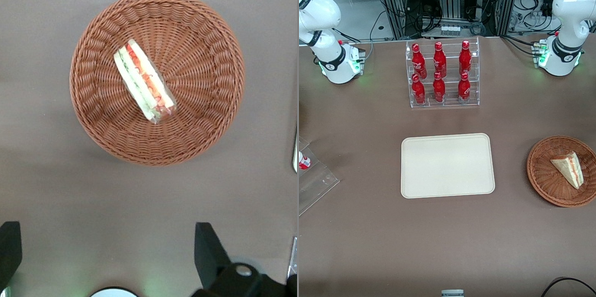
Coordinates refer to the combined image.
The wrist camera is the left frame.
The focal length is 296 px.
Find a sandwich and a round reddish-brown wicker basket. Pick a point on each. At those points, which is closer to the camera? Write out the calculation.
Sandwich: pixel (144, 82), depth: about 45.2 cm
Round reddish-brown wicker basket: pixel (210, 116), depth: about 53.9 cm
Depths: 45.2 < 53.9
Answer: sandwich
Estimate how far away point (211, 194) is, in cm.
61.4
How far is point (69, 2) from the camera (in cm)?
51.4
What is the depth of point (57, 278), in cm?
68.3
